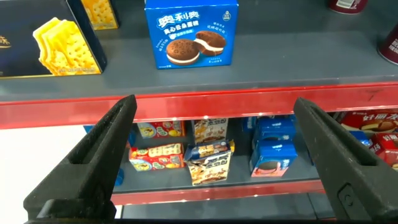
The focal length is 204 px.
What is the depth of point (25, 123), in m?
0.272
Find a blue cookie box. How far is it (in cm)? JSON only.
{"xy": [191, 32], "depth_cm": 24.0}
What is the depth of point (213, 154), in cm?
46.4
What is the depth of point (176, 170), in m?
0.596
